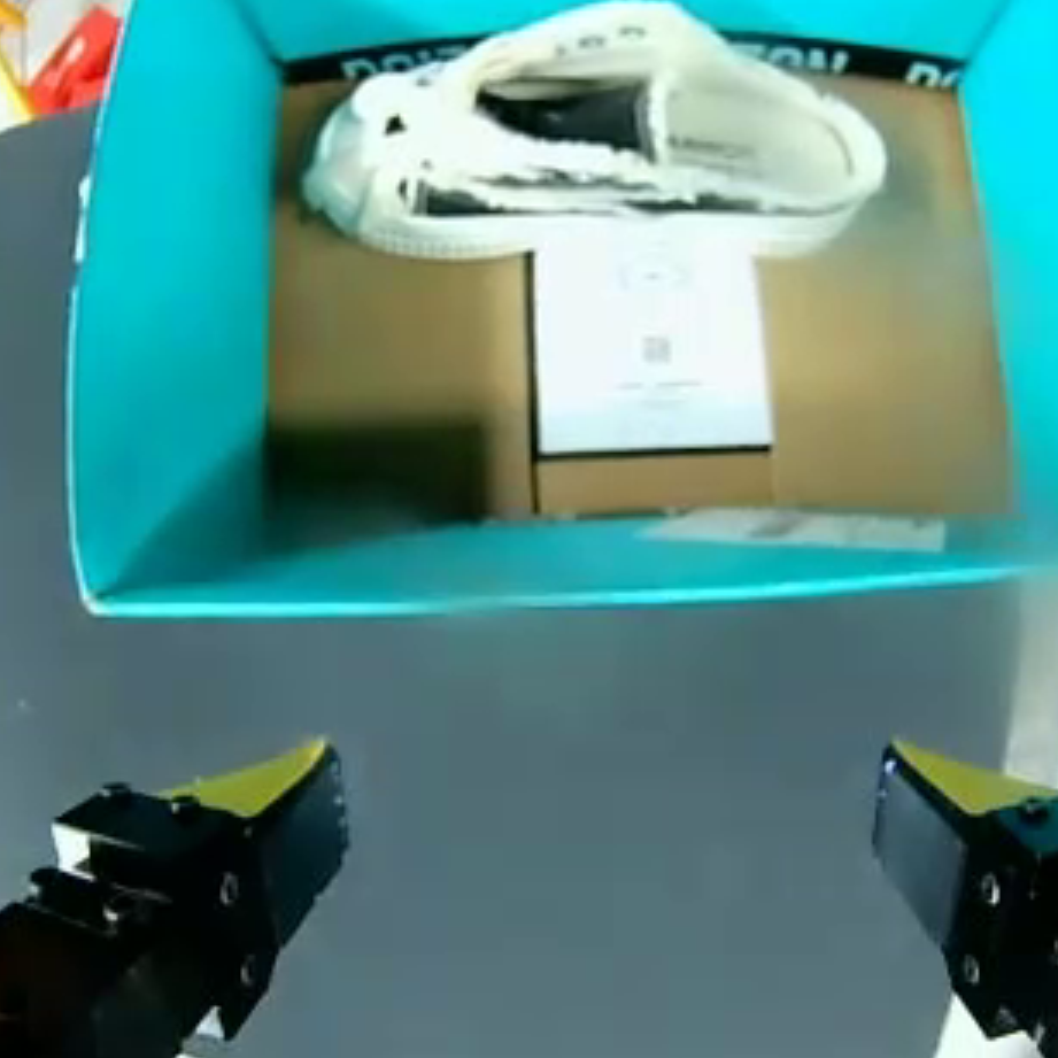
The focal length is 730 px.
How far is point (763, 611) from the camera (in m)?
0.351
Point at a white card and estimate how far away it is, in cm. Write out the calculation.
Position in the image: (649, 325)
Edges: (537, 348), (764, 338)
Size in pixels = sqrt((764 - 537)^2 + (348 - 338)^2) = 227 px
True size: about 11.1 cm
Distance from the camera = focal length * true size / size in pixels = 730 * 11.1 / 227 = 35.7 cm
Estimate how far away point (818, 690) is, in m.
0.352
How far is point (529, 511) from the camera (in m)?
0.349
